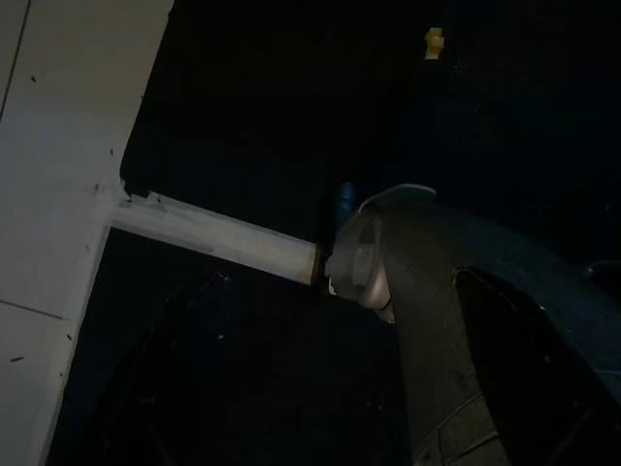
> I'd like the distance from the camera to the white tape strip at (213, 234). Report lengths in inches. A rough figure will do. Say it as you would aloud.
Twenty-five inches
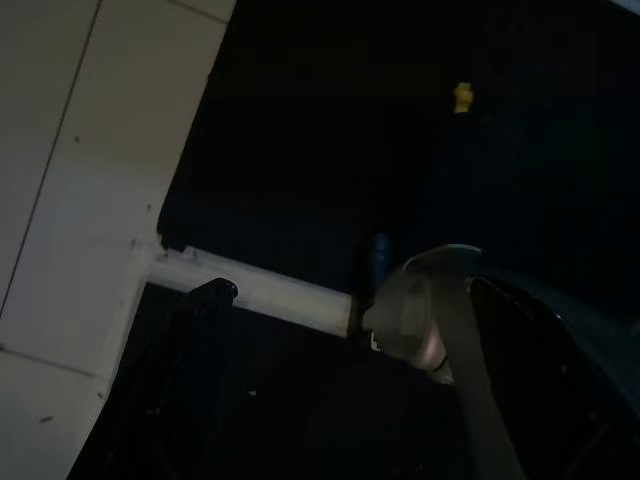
> I'd like the distance from the camera to the yellow scrap at (461, 95). Report lengths in inches. A rough figure will do. Say it as you would aloud.
Twenty-six inches
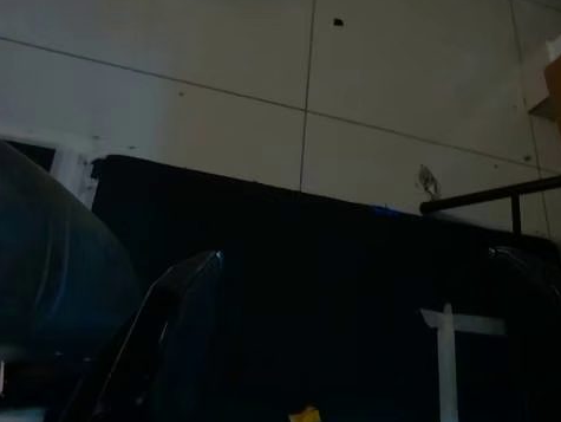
> I'd like the distance from the camera to pixel (180, 95). Report lengths in inches. A rough figure will do. Say it as you would aloud.
Thirty-five inches
